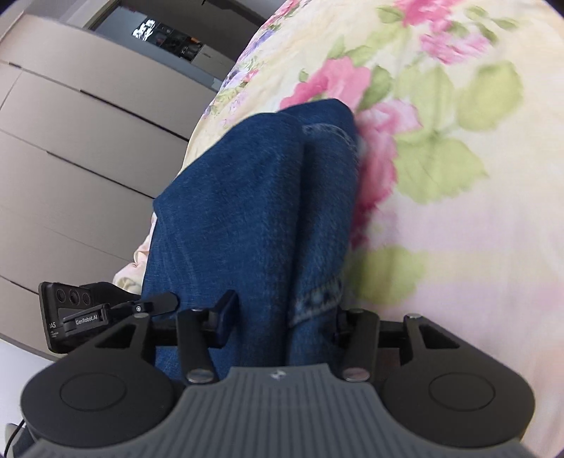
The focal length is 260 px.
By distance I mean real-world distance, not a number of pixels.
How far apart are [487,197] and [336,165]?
76 mm

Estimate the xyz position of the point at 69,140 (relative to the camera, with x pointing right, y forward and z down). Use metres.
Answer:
(-1.269, 1.138, -0.588)

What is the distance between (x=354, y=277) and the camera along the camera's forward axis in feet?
0.466

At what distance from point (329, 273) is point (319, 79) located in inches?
9.11

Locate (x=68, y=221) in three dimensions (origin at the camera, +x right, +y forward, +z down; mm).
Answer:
(-1255, 1207, -95)

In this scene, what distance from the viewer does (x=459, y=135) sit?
111 mm

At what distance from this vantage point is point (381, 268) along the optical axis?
13.1cm

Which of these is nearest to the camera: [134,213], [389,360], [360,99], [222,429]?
[222,429]

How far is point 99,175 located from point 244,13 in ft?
5.410

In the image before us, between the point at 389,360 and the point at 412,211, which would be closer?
the point at 389,360

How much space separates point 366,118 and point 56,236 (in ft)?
5.635

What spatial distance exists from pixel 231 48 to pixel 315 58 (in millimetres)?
2510

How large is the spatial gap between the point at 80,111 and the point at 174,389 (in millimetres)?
1816

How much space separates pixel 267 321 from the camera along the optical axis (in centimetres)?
10.5

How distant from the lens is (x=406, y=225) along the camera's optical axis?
12.7cm

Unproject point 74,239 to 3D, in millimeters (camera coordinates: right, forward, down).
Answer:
(-1228, 1237, 9)

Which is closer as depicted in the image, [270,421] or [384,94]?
[270,421]

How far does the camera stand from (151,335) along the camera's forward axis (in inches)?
3.07

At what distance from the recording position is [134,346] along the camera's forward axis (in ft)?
0.213

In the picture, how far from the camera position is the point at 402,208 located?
13.1 centimetres

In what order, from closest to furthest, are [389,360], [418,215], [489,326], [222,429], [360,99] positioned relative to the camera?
[222,429], [489,326], [389,360], [418,215], [360,99]

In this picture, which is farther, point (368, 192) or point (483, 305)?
point (368, 192)

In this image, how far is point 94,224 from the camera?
1304mm
